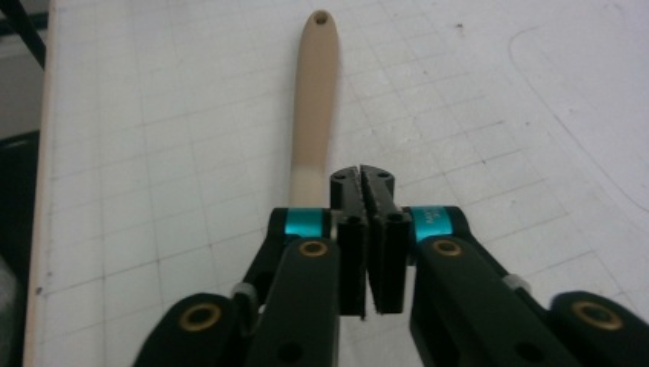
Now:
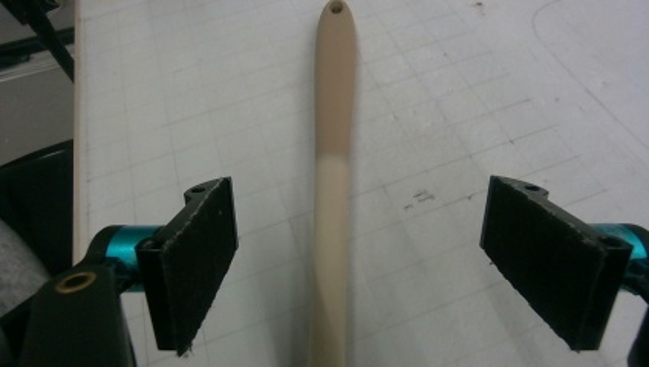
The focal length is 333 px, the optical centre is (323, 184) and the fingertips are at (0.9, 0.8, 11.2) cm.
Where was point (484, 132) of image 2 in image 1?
[458, 151]
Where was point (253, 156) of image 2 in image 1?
[229, 163]
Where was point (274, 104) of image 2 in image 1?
[254, 111]
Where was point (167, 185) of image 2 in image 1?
[138, 188]
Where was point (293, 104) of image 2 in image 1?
[272, 112]
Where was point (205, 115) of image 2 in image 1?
[183, 118]
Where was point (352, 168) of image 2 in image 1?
[327, 181]
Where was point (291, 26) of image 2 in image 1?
[275, 33]
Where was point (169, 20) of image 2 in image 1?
[150, 18]
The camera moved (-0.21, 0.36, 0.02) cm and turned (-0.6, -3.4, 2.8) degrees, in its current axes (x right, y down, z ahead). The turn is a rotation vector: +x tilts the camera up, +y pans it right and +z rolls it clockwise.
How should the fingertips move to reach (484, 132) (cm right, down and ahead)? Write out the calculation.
In image 1: (458, 151)
Lens distortion: small
Corrected for the turn = (458, 151) rotated by (0.6, 3.4, -2.8) degrees = (480, 139)
Disparity in y = 139 - 132 = 7 px, too small to triangulate
Depth: about 16.5 cm
Right of the camera = (x - centre x) * depth / focal length = (484 - 323) * 16.5 / 333 = 8.0 cm
Down from the camera = (y - centre y) * depth / focal length = (132 - 184) * 16.5 / 333 = -2.6 cm
From the fingertips = (right, down, depth) - fingertips = (8.0, -2.6, 16.5) - (0.9, 0.8, 11.2) = (7.1, -3.4, 5.3) cm
Between the fingers? no
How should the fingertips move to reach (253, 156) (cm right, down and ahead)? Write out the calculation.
In image 1: (229, 163)
Lens distortion: small
Corrected for the turn = (229, 163) rotated by (0.6, 3.4, -2.8) degrees = (249, 164)
Disparity in y = 164 - 156 = 8 px, too small to triangulate
Depth: about 16.8 cm
Right of the camera = (x - centre x) * depth / focal length = (253 - 323) * 16.8 / 333 = -3.5 cm
Down from the camera = (y - centre y) * depth / focal length = (156 - 184) * 16.8 / 333 = -1.4 cm
From the fingertips = (right, down, depth) - fingertips = (-3.5, -1.4, 16.8) - (0.9, 0.8, 11.2) = (-4.4, -2.2, 5.6) cm
Between the fingers? no
